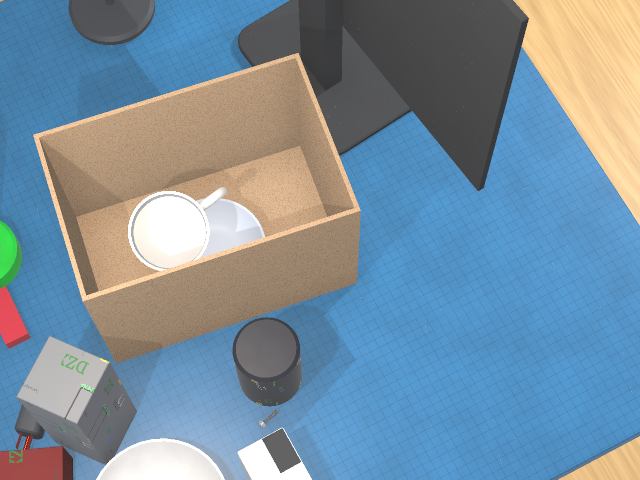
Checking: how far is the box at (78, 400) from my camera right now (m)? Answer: 1.29
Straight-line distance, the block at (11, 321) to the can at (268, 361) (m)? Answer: 0.33
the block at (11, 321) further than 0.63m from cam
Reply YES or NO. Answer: YES
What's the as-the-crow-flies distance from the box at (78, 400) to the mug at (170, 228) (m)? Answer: 0.30
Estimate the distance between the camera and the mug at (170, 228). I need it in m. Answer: 1.52
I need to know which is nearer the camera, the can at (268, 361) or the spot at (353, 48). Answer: can at (268, 361)
